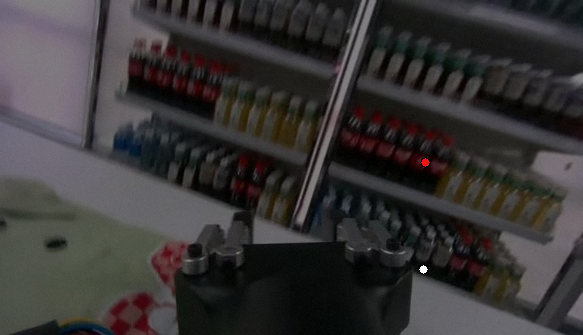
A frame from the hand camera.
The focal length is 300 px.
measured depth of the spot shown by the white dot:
1.24 metres.
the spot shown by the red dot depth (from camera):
1.17 metres.
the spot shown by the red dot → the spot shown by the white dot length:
0.44 metres.
